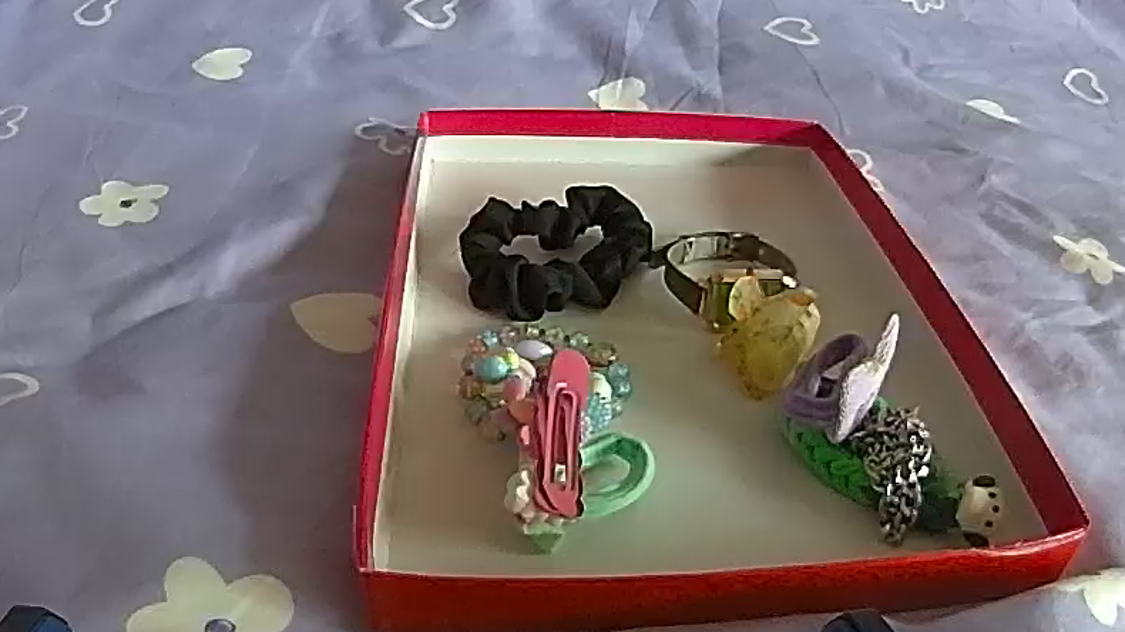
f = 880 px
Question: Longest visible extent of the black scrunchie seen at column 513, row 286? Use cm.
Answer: 7.9 cm

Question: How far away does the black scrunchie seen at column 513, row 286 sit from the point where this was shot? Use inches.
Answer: 13.0 in

